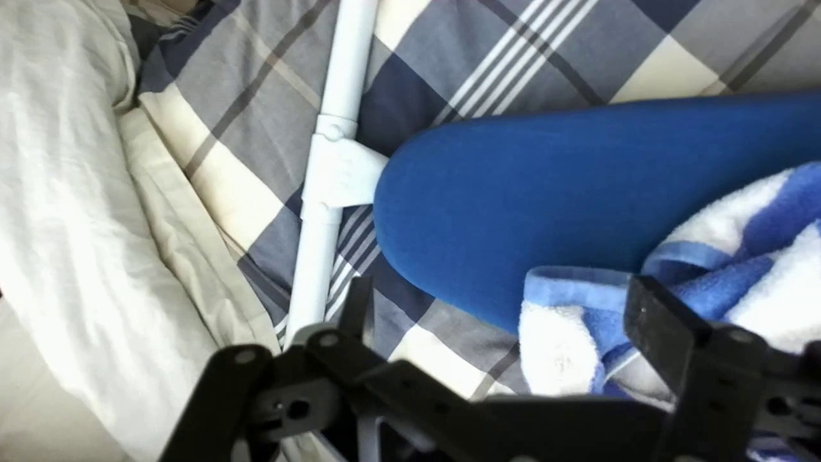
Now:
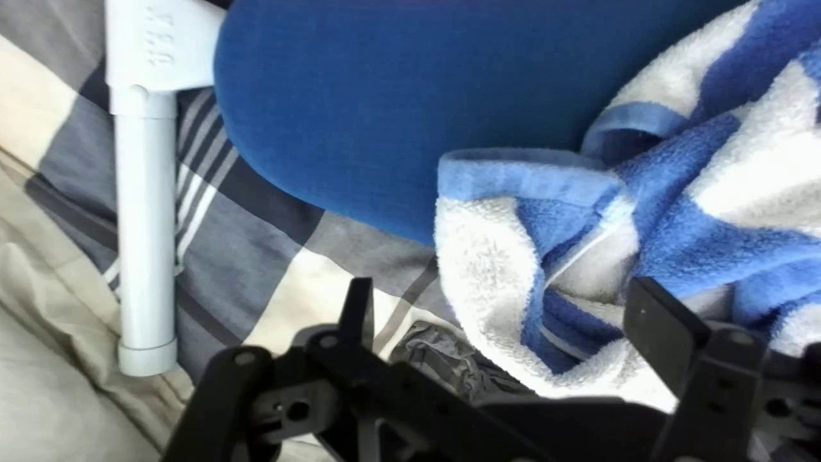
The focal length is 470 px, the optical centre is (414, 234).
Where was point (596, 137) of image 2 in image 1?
[653, 264]
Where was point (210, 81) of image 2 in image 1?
[370, 202]
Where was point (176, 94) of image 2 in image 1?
[343, 208]
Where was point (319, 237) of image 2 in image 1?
[429, 318]
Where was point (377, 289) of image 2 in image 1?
[470, 364]
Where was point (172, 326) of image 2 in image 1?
hidden
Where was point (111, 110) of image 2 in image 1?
[301, 216]
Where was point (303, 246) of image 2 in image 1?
[416, 323]
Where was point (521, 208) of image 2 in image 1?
[586, 315]
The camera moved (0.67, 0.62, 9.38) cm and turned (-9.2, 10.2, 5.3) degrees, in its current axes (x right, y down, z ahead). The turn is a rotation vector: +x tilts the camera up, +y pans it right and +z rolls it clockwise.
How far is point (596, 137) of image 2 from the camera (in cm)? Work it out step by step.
In image 1: (653, 264)
Lens distortion: small
With the camera's turn undone = (653, 264) rotated by (9.2, -10.2, -5.3) degrees = (555, 172)
Shift in x = 555 - 596 = -41 px
Pixels from centre = 555 - 414 = 141 px
Depth = (focal length * move right - pixels from centre * move ahead) / shift = (470 * 0.67 - 141 * 9.38) / (-41) = (314.9 - 1322.58) / (-41) = -1007.68 / (-41) = 24.6 cm
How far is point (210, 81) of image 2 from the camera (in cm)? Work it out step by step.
In image 1: (370, 202)
Lens distortion: small
With the camera's turn undone = (370, 202) rotated by (9.2, -10.2, -5.3) degrees = (274, 131)
Shift in x = 274 - 210 = 64 px
Pixels from centre = 274 - 414 = -140 px
Depth = (focal length * move right - pixels from centre * move ahead) / shift = (470 * 0.67 - (-140) * 9.38) / 64 = (314.9 - (-1313.2)) / 64 = 1628.1 / 64 = 25.4 cm
